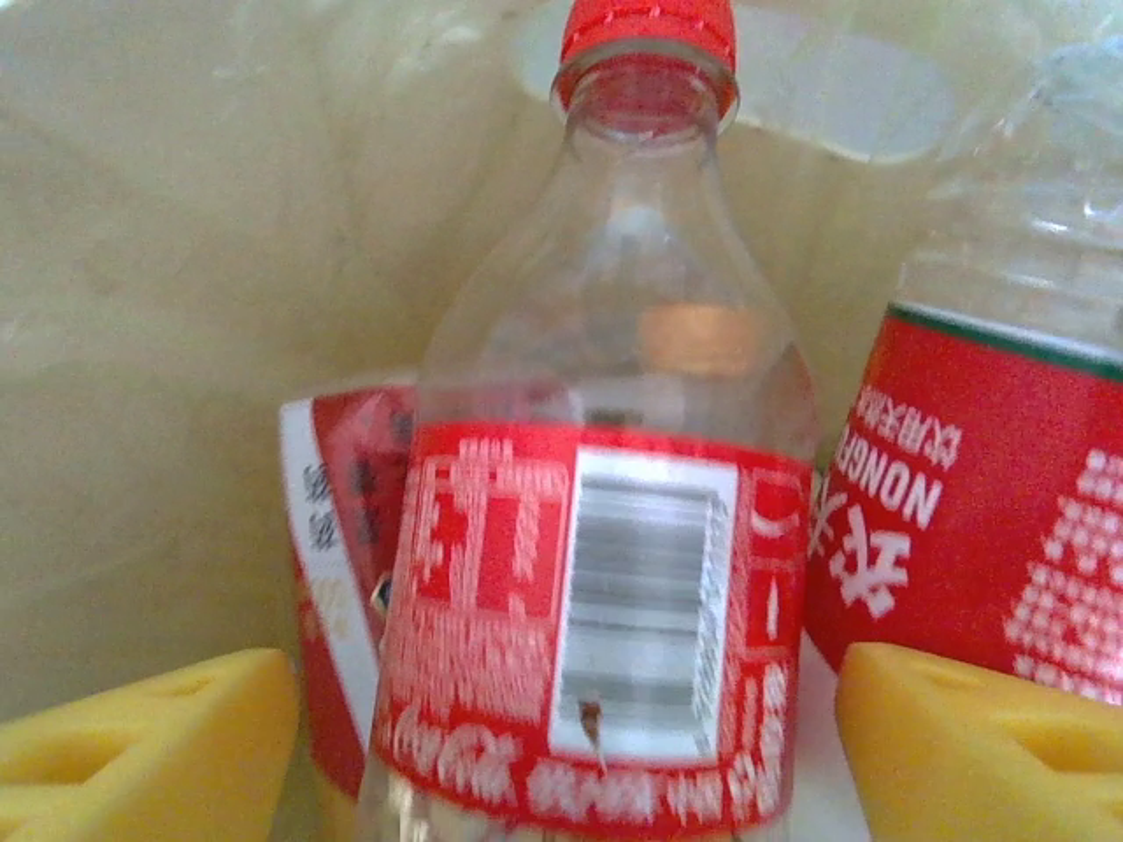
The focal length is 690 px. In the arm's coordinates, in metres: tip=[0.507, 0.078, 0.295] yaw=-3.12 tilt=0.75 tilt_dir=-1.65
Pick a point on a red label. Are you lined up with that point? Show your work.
Red label: pixel (597, 599)
Where the gripper would land if lowered straight down: (564, 683)
Gap right in the image ≈ 0.002 m
Gap up in the image ≈ 0.010 m
Image right, in the arm's axes = (cos(yaw), sin(yaw)) = (cos(-3.12), sin(-3.12)) = (-1.000, -0.022)
Image up, in the arm's axes = (-sin(yaw), cos(yaw)) = (0.022, -1.000)
Move = gap right * image right + gap up * image up = 0.002 * (-1.000, -0.022) + 0.010 * (0.022, -1.000) = (-0.002, -0.010) m
Target = tip + move = (0.507, 0.078) + (-0.002, -0.010) = (0.505, 0.068) m
Distance to move = sqrt((-0.002)^2 + (-0.010)^2) = 0.010 m
Lined up (within 0.02 m)? 0.010 < 0.02, so yes
